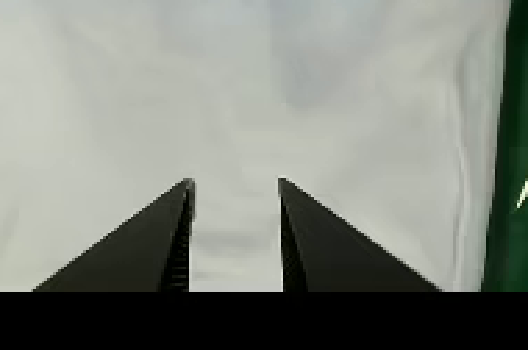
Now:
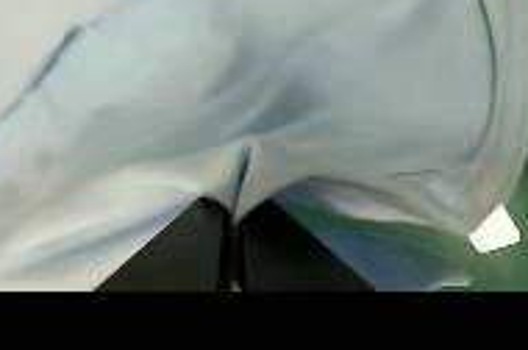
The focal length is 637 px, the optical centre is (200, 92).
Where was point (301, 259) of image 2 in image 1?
on the gripper
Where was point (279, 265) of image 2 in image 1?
on the gripper
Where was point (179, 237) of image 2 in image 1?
on the gripper
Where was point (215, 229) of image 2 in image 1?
on the gripper
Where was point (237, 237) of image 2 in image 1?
on the gripper
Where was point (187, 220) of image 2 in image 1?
on the gripper
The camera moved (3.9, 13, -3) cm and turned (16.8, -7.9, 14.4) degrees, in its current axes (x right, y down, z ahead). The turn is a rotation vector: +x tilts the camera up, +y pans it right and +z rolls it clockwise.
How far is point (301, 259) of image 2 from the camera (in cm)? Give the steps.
Match in image 1: it moves with the camera, so can't triangulate
Depth by eye ≈ 11.7 cm
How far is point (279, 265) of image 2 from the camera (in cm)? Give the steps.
Match in image 1: it moves with the camera, so can't triangulate
Depth by eye ≈ 11.6 cm
